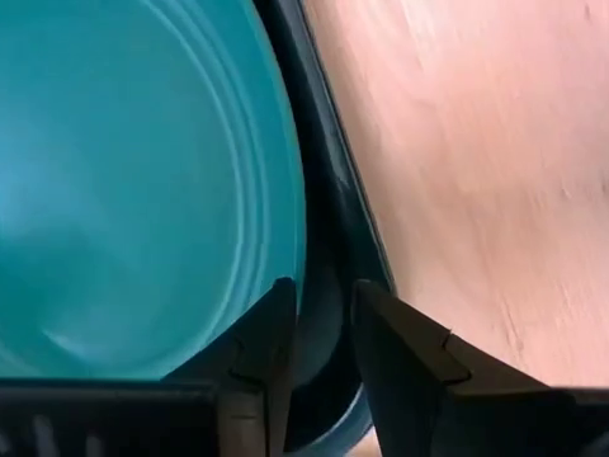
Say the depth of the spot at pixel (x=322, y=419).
14.6 centimetres.
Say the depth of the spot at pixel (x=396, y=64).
13.5 centimetres.
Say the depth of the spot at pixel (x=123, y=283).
17.2 centimetres.
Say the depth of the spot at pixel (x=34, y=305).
18.9 centimetres.
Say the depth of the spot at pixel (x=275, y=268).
14.3 centimetres.
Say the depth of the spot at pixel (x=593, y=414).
3.6 centimetres.
